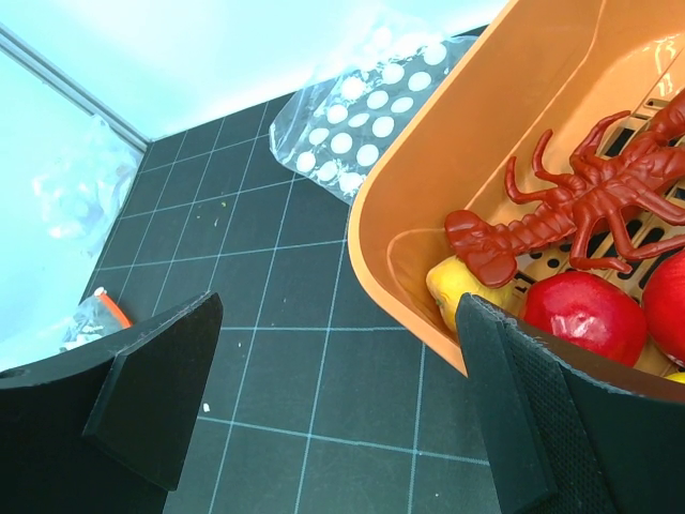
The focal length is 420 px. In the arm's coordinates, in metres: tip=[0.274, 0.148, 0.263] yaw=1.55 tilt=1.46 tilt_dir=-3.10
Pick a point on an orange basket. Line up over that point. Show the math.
Orange basket: pixel (428, 193)
Going straight down, the gripper lands at: (498, 425)
Gap right in the picture ≈ 0.003 m
Gap up in the picture ≈ 0.150 m
Picture right, in the arm's axes = (cos(yaw), sin(yaw)) = (cos(1.55), sin(1.55)) = (0.021, 1.000)
Picture up, in the arm's axes = (-sin(yaw), cos(yaw)) = (-1.000, 0.021)
Move = gap right * picture right + gap up * picture up = 0.003 * (0.021, 1.000) + 0.150 * (-1.000, 0.021) = (-0.150, 0.006) m
New position = tip + move = (0.274, 0.148) + (-0.150, 0.006) = (0.124, 0.154) m
Length of the move = sqrt((-0.150)^2 + 0.006^2) = 0.150 m
Lined up before moving (within 0.02 m)? 0.150 >= 0.02, so no
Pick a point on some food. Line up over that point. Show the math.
Food: pixel (599, 197)
Going straight down, the gripper lands at: (498, 425)
Gap right in the picture ≈ 0.114 m
Gap up in the picture ≈ 0.132 m
Picture right, in the arm's axes = (cos(yaw), sin(yaw)) = (cos(1.55), sin(1.55)) = (0.021, 1.000)
Picture up, in the arm's axes = (-sin(yaw), cos(yaw)) = (-1.000, 0.021)
Move = gap right * picture right + gap up * picture up = 0.114 * (0.021, 1.000) + 0.132 * (-1.000, 0.021) = (-0.130, 0.117) m
New position = tip + move = (0.274, 0.148) + (-0.130, 0.117) = (0.144, 0.265) m
Length of the move = sqrt((-0.130)^2 + 0.117^2) = 0.175 m
Lined up before moving (within 0.02 m)? 0.175 >= 0.02, so no
